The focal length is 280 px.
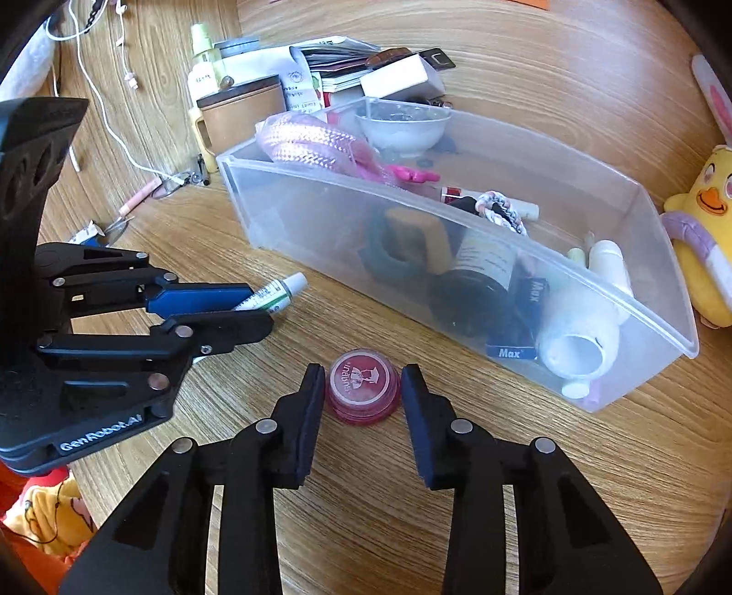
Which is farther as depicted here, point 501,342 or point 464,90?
point 464,90

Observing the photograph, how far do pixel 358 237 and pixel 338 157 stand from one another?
38 millimetres

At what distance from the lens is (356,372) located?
0.387 feet

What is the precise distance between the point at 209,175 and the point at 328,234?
30.0cm

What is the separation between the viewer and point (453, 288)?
0.112 metres

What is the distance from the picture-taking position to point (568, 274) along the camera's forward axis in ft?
0.231

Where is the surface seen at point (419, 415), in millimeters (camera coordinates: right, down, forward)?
(19, 36, 86)

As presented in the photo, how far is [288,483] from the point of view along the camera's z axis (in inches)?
2.53

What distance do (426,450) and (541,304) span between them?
0.211ft

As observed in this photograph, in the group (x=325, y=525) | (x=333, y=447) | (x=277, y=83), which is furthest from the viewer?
(x=277, y=83)

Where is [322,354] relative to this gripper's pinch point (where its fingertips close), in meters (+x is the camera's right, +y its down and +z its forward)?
(-0.021, -0.011, 0.013)

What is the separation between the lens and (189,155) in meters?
0.355

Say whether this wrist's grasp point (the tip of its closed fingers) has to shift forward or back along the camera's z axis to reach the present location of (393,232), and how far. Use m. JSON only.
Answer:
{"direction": "back", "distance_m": 0.020}

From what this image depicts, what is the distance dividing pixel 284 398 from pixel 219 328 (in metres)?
0.045

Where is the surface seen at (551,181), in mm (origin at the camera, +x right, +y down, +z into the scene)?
(150, -96, 170)

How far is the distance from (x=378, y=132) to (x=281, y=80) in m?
0.126

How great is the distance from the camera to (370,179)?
12.7 centimetres

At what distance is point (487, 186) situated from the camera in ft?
0.711

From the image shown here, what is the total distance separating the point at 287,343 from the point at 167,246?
0.183m

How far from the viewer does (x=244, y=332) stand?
125 millimetres

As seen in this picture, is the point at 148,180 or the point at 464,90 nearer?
the point at 464,90

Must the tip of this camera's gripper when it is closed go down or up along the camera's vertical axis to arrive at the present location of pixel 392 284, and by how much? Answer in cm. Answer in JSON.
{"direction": "up", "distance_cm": 4.6}

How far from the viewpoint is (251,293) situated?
5.71 inches

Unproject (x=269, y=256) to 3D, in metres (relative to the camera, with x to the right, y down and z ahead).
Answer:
(-0.065, -0.034, 0.194)

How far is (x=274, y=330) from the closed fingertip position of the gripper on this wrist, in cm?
5.9

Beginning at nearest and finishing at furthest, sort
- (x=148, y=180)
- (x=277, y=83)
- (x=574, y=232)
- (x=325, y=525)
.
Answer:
(x=325, y=525), (x=574, y=232), (x=277, y=83), (x=148, y=180)

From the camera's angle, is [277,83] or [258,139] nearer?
[258,139]
